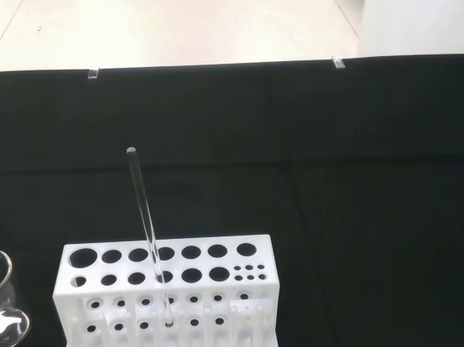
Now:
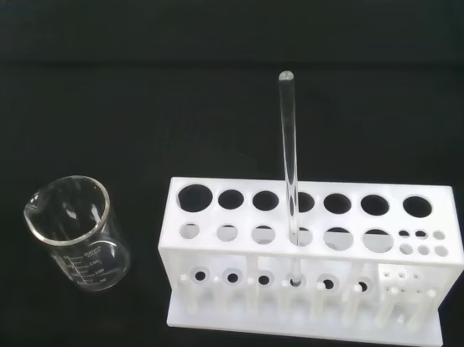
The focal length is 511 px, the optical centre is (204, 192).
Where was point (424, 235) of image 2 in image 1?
[251, 267]
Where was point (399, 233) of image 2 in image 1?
[234, 268]
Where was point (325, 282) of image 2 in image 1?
[193, 321]
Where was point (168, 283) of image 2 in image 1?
[64, 337]
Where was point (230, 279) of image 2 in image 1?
[116, 328]
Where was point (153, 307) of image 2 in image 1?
out of view
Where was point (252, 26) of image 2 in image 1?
[132, 140]
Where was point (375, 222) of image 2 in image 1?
[217, 262]
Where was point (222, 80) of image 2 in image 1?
[109, 180]
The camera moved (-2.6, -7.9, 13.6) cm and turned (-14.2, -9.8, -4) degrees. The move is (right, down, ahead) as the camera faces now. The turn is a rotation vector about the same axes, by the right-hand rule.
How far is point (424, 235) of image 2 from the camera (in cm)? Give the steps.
In image 1: (251, 267)
Lens distortion: small
Corrected for the turn = (251, 267) rotated by (14.2, 9.8, 4) degrees = (340, 146)
Parallax in y = 146 − 235 = -89 px
Pixels from centre = 146 − 192 = -46 px
Depth = (focal length × move down − pixels from centre × move ahead) ÷ parallax = (511 × (-7.9) − (-46) × 13.6) ÷ (-89) = (-4036.9 − (-625.6)) ÷ (-89) = -3411.3 ÷ (-89) = 38.3 cm
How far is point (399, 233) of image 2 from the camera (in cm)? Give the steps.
In image 1: (234, 268)
Lens distortion: small
Corrected for the turn = (234, 268) rotated by (14.2, 9.8, 4) degrees = (322, 146)
Parallax in y = 146 − 233 = -87 px
Pixels from centre = 146 − 192 = -46 px
Depth = (focal length × move down − pixels from centre × move ahead) ÷ parallax = (511 × (-7.9) − (-46) × 13.6) ÷ (-87) = (-4036.9 − (-625.6)) ÷ (-87) = -3411.3 ÷ (-87) = 39.2 cm
